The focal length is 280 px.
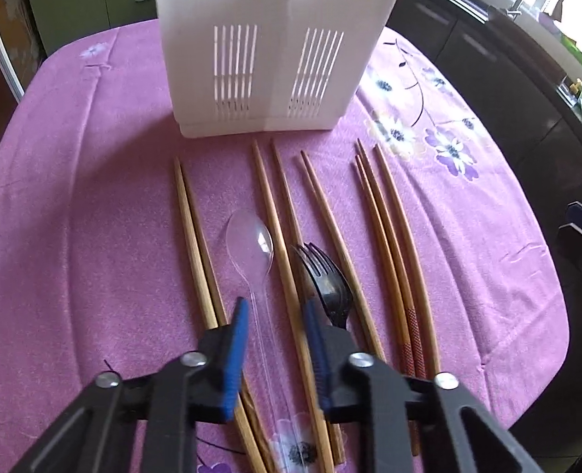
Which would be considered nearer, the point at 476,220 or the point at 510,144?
the point at 476,220

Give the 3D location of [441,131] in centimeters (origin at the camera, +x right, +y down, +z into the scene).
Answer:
(16.9, -11.6, 26.9)

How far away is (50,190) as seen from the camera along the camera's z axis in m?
0.161

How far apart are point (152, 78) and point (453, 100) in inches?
14.80

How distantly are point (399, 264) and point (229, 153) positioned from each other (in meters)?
0.146

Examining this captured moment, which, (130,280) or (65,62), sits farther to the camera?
(65,62)

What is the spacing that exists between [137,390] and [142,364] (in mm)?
81

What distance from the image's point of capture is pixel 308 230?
18.6 centimetres

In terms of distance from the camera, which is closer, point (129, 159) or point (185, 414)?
point (185, 414)

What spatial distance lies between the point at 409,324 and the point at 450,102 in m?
0.308

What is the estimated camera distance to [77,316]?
0.133 m

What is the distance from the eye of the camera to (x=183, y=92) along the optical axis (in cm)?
15.8

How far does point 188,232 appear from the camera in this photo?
0.166 meters

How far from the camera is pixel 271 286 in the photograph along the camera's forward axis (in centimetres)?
16.6

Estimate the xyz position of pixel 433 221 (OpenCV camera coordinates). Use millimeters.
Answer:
(117, -13, 211)

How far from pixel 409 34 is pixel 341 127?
82.2 centimetres

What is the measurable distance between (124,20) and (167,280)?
1.717 meters

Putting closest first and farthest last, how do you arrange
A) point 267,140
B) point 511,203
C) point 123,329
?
point 123,329
point 267,140
point 511,203

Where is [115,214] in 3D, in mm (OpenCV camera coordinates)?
(-118, -15, 165)

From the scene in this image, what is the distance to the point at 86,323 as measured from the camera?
13.3cm

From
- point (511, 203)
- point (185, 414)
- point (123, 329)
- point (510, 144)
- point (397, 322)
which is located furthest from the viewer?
point (510, 144)

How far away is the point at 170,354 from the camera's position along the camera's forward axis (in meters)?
0.138

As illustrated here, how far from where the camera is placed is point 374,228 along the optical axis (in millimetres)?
196
